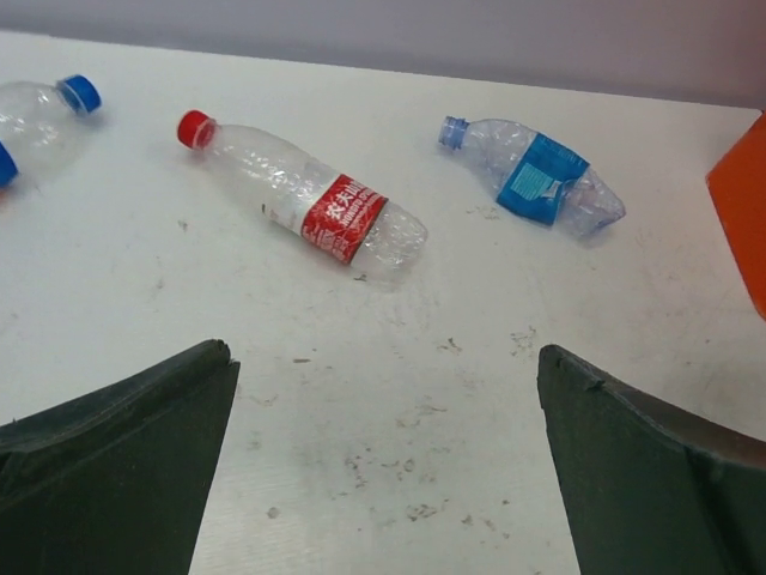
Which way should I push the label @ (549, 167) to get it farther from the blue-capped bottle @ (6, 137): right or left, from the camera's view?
right

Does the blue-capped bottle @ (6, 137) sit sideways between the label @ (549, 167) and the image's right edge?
no

